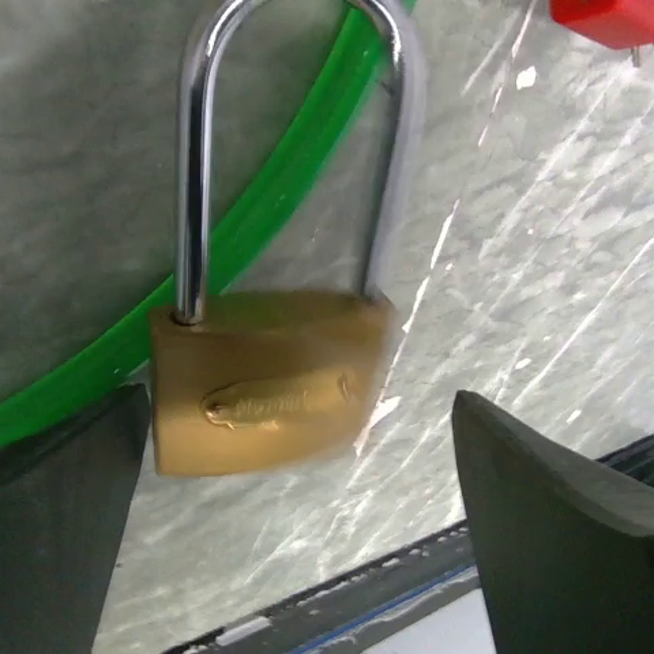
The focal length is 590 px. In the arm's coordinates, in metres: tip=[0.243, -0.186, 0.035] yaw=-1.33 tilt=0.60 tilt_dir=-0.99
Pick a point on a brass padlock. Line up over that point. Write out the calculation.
Brass padlock: pixel (267, 357)
Where the gripper would land: (300, 399)
Error right in the image ≈ -0.006 m
Error up in the image ≈ 0.016 m
Image right, in the arm's axes = (cos(yaw), sin(yaw)) = (cos(-1.33), sin(-1.33)) = (0.238, -0.971)
Image up, in the arm's axes = (-sin(yaw), cos(yaw)) = (0.971, 0.238)
Move = error right · image right + error up · image up = -0.006 · (0.238, -0.971) + 0.016 · (0.971, 0.238) = (0.014, 0.010) m
New position = tip + move = (0.243, -0.186) + (0.014, 0.010) = (0.257, -0.176) m
Distance to move = √(0.014² + 0.010²) = 0.017 m
Lined up before moving (within 0.02 m)? 0.017 < 0.02, so yes
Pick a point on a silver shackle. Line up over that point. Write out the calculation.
Silver shackle: pixel (222, 26)
Where the gripper would land: (300, 399)
Error right in the image ≈ -0.001 m
Error up in the image ≈ 0.081 m
Image right, in the arm's axes = (cos(yaw), sin(yaw)) = (cos(-1.33), sin(-1.33)) = (0.238, -0.971)
Image up, in the arm's axes = (-sin(yaw), cos(yaw)) = (0.971, 0.238)
Move = error right · image right + error up · image up = -0.001 · (0.238, -0.971) + 0.081 · (0.971, 0.238) = (0.078, 0.020) m
New position = tip + move = (0.243, -0.186) + (0.078, 0.020) = (0.321, -0.166) m
Distance to move = √(0.078² + 0.020²) = 0.081 m
Lined up before moving (within 0.02 m)? 0.081 ≥ 0.02, so no
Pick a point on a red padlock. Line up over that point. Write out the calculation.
Red padlock: pixel (616, 33)
Where the gripper would land: (300, 399)
Error right in the image ≈ 0.087 m
Error up in the image ≈ 0.075 m
Image right, in the arm's axes = (cos(yaw), sin(yaw)) = (cos(-1.33), sin(-1.33)) = (0.238, -0.971)
Image up, in the arm's axes = (-sin(yaw), cos(yaw)) = (0.971, 0.238)
Move = error right · image right + error up · image up = 0.087 · (0.238, -0.971) + 0.075 · (0.971, 0.238) = (0.094, -0.067) m
New position = tip + move = (0.243, -0.186) + (0.094, -0.067) = (0.337, -0.253) m
Distance to move = √(0.094² + (-0.067)²) = 0.115 m
Lined up before moving (within 0.02 m)? 0.115 ≥ 0.02, so no
